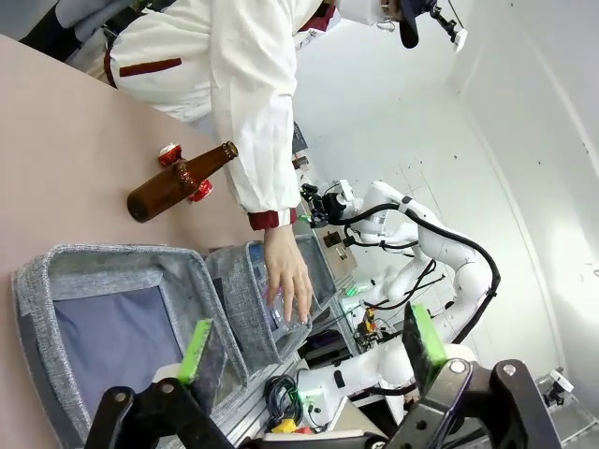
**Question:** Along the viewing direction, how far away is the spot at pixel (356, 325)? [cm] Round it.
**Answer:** 217 centimetres

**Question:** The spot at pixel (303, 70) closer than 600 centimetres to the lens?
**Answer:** yes

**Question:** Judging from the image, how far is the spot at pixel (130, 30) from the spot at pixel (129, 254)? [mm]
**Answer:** 555 millimetres

